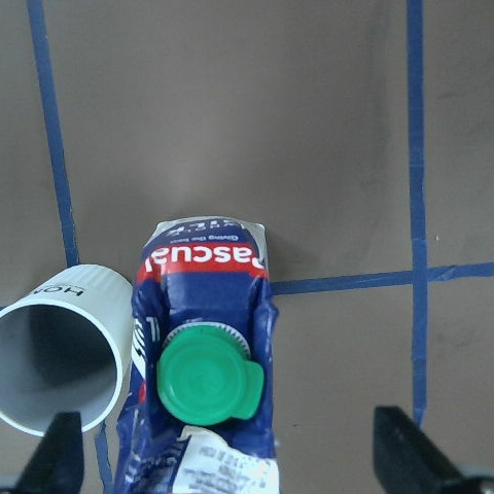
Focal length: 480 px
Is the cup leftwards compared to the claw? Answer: yes
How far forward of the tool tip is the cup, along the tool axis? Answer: about 7.0 inches
